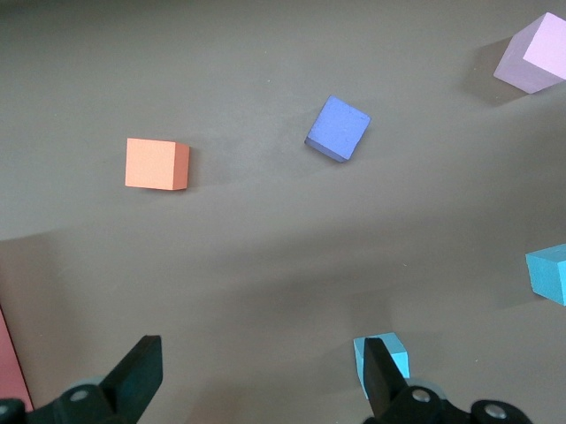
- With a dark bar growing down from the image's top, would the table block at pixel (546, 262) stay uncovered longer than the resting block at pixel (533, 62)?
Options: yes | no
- yes
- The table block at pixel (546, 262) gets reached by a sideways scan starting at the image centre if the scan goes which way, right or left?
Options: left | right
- right
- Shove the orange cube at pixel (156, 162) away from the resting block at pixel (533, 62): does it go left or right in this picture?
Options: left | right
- left
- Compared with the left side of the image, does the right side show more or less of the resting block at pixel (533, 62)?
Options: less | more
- more
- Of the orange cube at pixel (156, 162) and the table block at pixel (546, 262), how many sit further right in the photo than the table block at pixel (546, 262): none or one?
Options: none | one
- none
